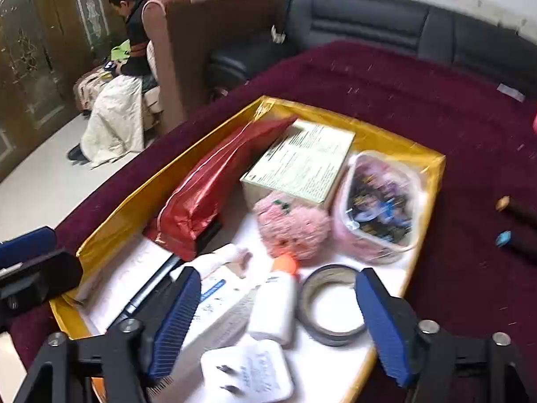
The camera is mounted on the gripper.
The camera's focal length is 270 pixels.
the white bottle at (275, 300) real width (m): 0.027
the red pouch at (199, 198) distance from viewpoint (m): 0.204
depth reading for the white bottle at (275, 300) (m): 0.168
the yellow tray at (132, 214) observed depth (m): 0.221
